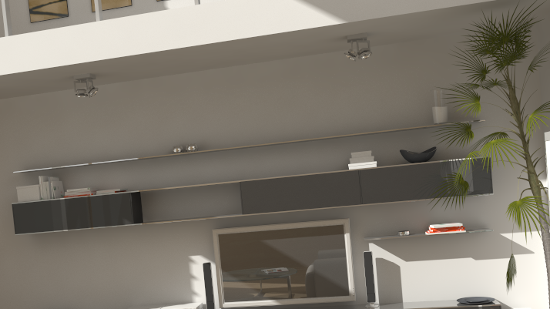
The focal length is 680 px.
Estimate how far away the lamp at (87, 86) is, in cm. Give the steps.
Endpoints: (73, 88), (97, 88)
Physical size ≈ 20.9 cm
Apparent size = 97 - 73 = 24 px
Distance from the camera = focal length · physical size / apparent size = 680 · 20.9 / 24 = 592.2 cm
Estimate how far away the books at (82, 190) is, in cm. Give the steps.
Endpoints: (66, 189), (95, 190)
Physical size ≈ 27.8 cm
Apparent size = √((95 - 66)² + (190 - 189)²) = 29 px
Distance from the camera = focal length · physical size / apparent size = 680 · 27.8 / 29 = 651.9 cm
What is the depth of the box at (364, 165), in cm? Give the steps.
Endpoints: (348, 166), (377, 164)
Physical size ≈ 24.6 cm
Apparent size = √((377 - 348)² + (166 - 164)²) = 29 px
Distance from the camera = focal length · physical size / apparent size = 680 · 24.6 / 29 = 576.8 cm
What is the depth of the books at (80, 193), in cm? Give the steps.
Endpoints: (64, 193), (95, 191)
Physical size ≈ 29.1 cm
Apparent size = √((95 - 64)² + (193 - 191)²) = 31 px
Distance from the camera = focal length · physical size / apparent size = 680 · 29.1 / 31 = 638.3 cm
